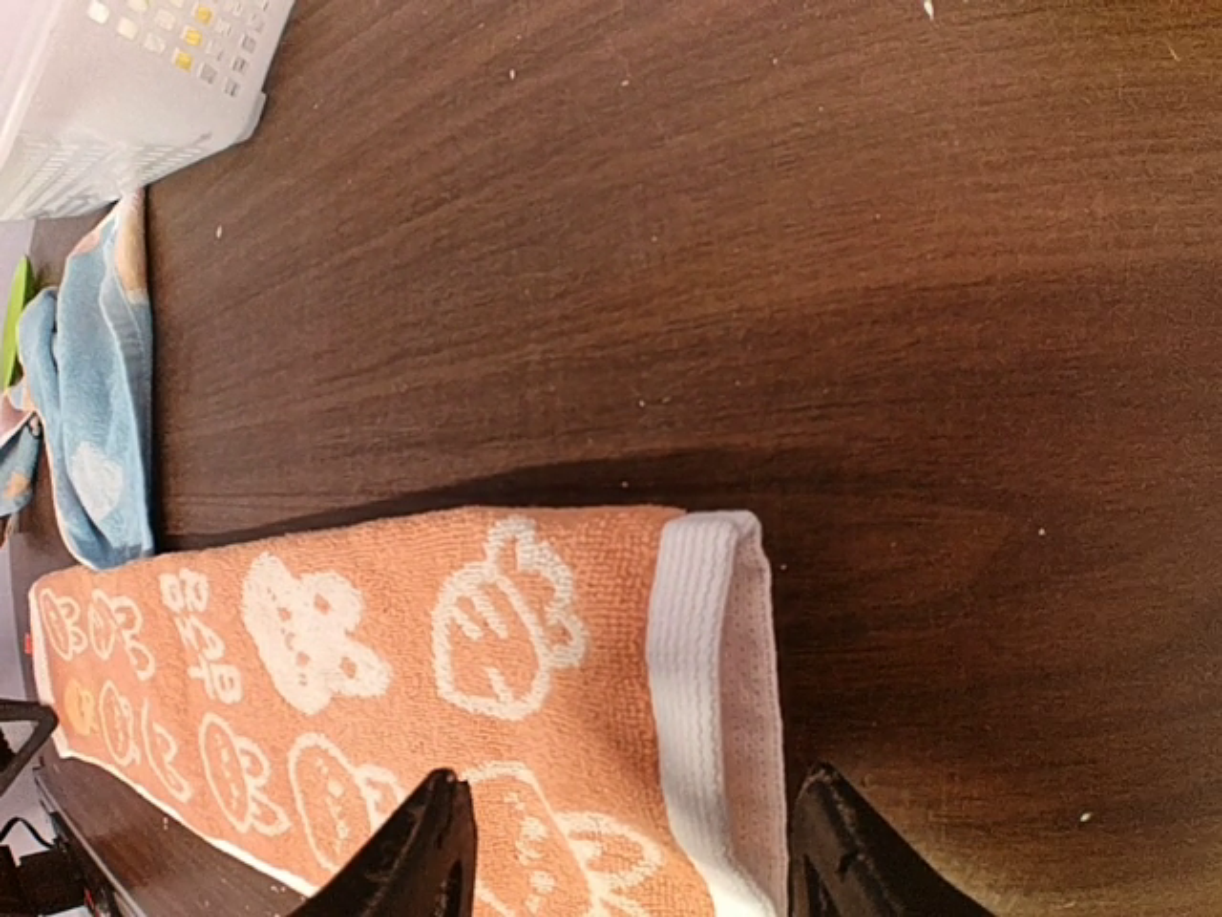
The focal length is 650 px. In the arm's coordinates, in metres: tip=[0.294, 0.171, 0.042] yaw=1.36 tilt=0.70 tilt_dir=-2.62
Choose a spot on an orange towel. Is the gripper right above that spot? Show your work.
Orange towel: at (569, 658)
Where the gripper would land: (666, 774)
Offset right in the image ~ -0.021 m
Offset up in the image ~ 0.018 m
Image right, in the arm's axes = (cos(yaw), sin(yaw)) = (cos(1.36), sin(1.36)) = (0.209, 0.978)
Image up, in the arm's axes = (-sin(yaw), cos(yaw)) = (-0.978, 0.209)
Move = offset right * image right + offset up * image up = -0.021 * (0.209, 0.978) + 0.018 * (-0.978, 0.209) = (-0.022, -0.017) m
New position = tip + move = (0.294, 0.171) + (-0.022, -0.017) = (0.272, 0.154) m
Distance to move = sqrt((-0.022)**2 + (-0.017)**2) = 0.028 m
Lined up (within 0.02 m)? 0.028 >= 0.02, so no
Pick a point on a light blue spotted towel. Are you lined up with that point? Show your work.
Light blue spotted towel: at (83, 396)
Where the gripper would land: (666, 774)
Offset right in the image ~ -0.330 m
Offset up in the image ~ 0.104 m
Image right, in the arm's axes = (cos(yaw), sin(yaw)) = (cos(1.36), sin(1.36)) = (0.209, 0.978)
Image up, in the arm's axes = (-sin(yaw), cos(yaw)) = (-0.978, 0.209)
Move = offset right * image right + offset up * image up = -0.330 * (0.209, 0.978) + 0.104 * (-0.978, 0.209) = (-0.171, -0.301) m
New position = tip + move = (0.294, 0.171) + (-0.171, -0.301) = (0.123, -0.130) m
Distance to move = sqrt((-0.171)**2 + (-0.301)**2) = 0.346 m
Lined up (within 0.02 m)? 0.346 >= 0.02, so no
